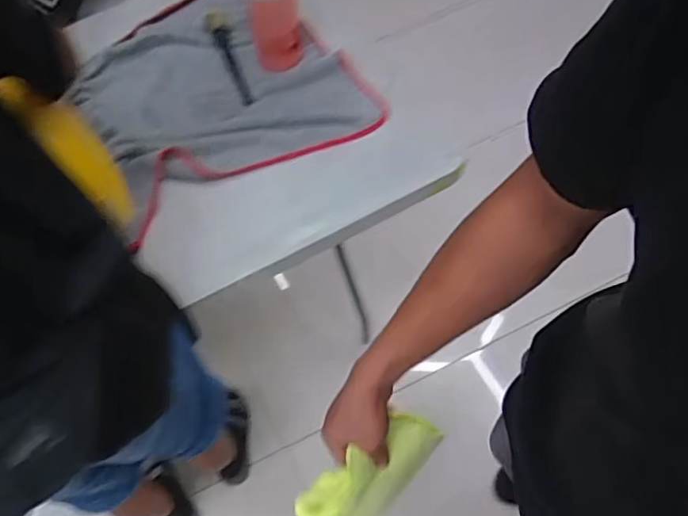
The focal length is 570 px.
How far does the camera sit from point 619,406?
1.549 feet

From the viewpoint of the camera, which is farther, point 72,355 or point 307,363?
point 307,363

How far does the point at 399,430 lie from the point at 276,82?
0.659 meters

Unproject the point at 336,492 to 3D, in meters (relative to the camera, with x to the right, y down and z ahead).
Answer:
(-0.009, 0.270, 0.631)

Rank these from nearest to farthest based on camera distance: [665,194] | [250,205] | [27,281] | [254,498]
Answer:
[665,194] < [27,281] < [250,205] < [254,498]

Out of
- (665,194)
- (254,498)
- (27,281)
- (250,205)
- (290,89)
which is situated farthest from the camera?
(254,498)

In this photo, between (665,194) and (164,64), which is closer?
(665,194)

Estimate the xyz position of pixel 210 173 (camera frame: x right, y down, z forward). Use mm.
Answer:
(-226, -141, 950)

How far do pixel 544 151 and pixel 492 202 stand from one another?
5.7 cm

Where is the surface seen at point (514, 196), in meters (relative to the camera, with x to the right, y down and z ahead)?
(0.130, -0.045, 0.467)

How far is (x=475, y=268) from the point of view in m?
0.491

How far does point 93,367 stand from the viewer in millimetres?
531

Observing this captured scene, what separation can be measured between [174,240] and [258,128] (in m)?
0.248

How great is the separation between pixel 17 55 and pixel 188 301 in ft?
1.319

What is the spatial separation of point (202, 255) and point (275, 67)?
0.400 metres

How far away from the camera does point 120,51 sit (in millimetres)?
1109

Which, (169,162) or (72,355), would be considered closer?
(72,355)

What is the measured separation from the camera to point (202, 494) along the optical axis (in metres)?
1.330

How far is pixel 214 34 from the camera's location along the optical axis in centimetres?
112.2

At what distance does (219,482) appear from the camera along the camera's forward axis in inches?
53.45

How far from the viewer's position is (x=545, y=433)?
0.481 metres

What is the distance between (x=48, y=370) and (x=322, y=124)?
0.626 m

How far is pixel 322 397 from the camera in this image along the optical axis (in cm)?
150.2
